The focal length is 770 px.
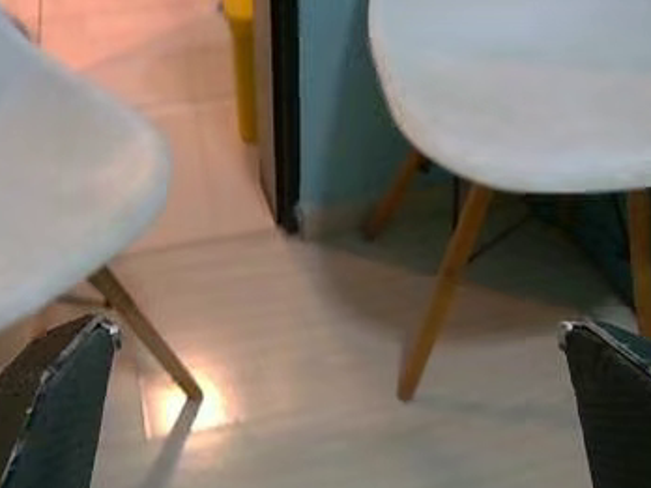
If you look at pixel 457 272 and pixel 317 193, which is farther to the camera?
pixel 317 193

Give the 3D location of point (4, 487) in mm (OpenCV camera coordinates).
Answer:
(-31, 23, 72)

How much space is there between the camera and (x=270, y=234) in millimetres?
1315

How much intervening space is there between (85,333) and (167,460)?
934mm

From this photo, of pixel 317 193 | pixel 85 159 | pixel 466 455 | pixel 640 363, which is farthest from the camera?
pixel 317 193

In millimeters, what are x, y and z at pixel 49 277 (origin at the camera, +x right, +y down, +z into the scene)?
(-258, 32, 701)

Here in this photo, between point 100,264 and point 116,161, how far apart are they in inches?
5.11

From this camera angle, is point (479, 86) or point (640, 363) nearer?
point (640, 363)

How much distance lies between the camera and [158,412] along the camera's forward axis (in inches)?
40.70

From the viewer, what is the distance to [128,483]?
95.2cm

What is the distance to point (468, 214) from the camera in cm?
91.9

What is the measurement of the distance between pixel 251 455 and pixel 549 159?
0.525 m

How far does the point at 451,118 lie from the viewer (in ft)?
2.751

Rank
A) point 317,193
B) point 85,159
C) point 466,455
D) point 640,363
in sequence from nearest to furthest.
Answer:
point 640,363, point 85,159, point 466,455, point 317,193

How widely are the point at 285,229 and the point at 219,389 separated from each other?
35.9 cm

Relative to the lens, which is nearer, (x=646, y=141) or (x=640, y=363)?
(x=640, y=363)

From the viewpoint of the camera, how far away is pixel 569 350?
0.114 m

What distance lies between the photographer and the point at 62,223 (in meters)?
0.749

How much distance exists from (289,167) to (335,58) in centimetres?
20.2

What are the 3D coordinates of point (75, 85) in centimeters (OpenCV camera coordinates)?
(-29.2, -18.6, 87.9)

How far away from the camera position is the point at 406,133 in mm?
836

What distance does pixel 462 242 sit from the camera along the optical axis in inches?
36.81

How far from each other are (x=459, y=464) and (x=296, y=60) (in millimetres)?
613
